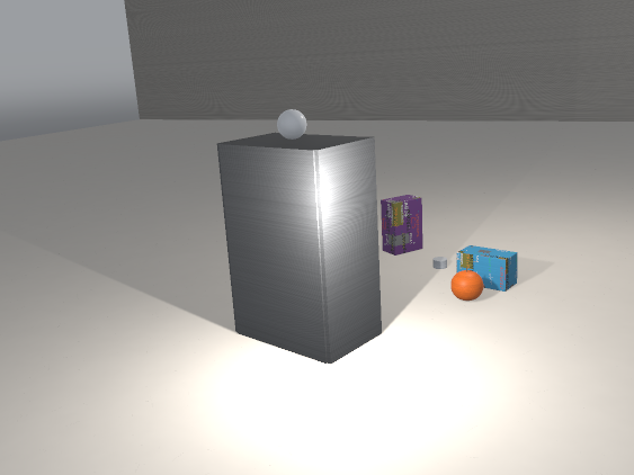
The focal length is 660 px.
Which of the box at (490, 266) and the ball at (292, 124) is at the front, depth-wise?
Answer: Going with the ball.
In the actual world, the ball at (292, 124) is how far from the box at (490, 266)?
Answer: Best guess: 2.0 feet.
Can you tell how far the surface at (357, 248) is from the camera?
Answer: Close to 4.0 feet.
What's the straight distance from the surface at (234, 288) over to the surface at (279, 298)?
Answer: Around 0.4 feet, point to point.
